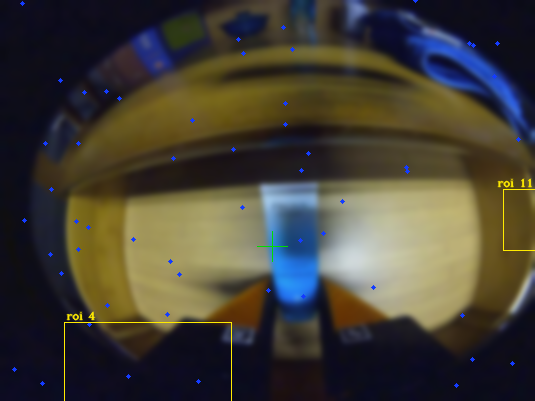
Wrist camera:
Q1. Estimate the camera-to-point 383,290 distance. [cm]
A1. 12.0 cm

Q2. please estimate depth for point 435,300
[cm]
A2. 10.0 cm

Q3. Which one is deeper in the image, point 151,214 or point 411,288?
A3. point 151,214

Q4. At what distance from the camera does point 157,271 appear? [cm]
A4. 17.2 cm

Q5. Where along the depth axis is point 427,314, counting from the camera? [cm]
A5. 9.8 cm

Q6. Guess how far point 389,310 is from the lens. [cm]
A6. 11.4 cm

